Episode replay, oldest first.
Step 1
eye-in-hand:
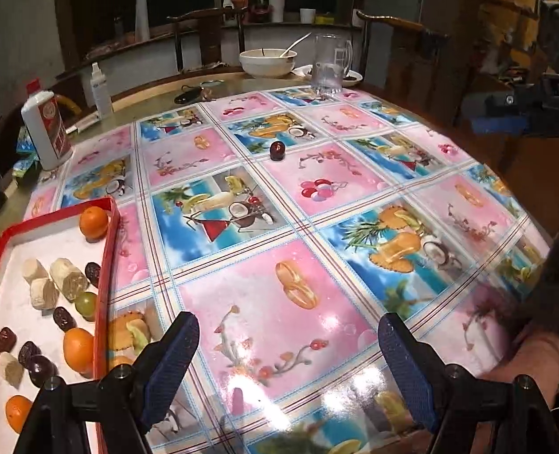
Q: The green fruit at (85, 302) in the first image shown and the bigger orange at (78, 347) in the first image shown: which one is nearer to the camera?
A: The bigger orange
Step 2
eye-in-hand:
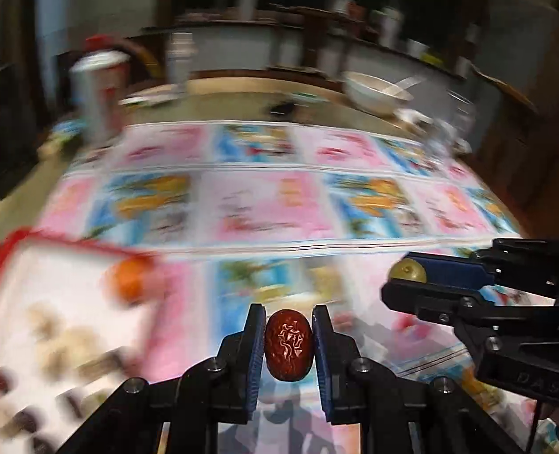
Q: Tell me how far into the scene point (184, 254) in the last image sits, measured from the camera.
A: 25.4 cm
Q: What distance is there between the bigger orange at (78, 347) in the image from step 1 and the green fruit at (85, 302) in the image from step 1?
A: 5.1 cm
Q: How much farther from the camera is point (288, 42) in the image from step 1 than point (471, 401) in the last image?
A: 138.5 cm
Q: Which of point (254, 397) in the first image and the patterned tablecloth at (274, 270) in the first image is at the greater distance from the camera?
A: The patterned tablecloth at (274, 270) in the first image
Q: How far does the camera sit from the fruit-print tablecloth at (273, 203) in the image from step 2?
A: 32.3 cm
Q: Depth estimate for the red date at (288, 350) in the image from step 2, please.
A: 10.2 cm
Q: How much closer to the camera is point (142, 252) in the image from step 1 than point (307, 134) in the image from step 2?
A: 21.2 cm
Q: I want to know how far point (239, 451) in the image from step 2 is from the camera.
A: 14.2 cm
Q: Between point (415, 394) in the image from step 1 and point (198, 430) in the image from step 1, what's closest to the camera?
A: Point (415, 394) in the image from step 1
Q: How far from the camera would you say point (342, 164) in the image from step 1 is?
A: 36.6 cm
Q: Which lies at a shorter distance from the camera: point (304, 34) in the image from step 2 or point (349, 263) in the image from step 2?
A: Point (349, 263) in the image from step 2
